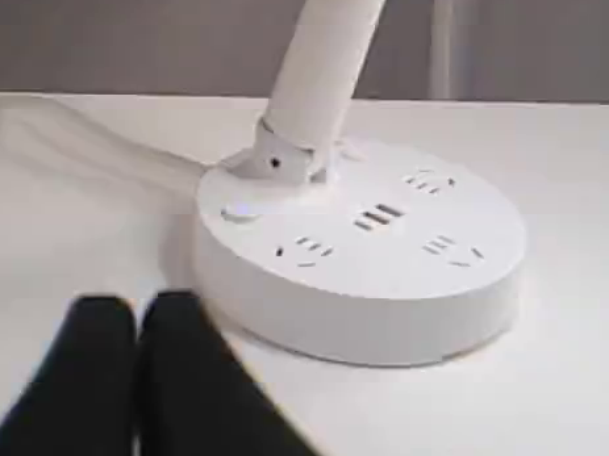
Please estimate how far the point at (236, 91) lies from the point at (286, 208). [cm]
95.4 centimeters.
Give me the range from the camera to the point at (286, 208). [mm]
529 millimeters.
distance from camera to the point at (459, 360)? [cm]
49.8 centimeters.
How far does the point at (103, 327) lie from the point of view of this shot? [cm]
10.8 centimeters.
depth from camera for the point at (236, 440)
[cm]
8.8 centimeters.
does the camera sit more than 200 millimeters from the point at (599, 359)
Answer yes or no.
Yes.
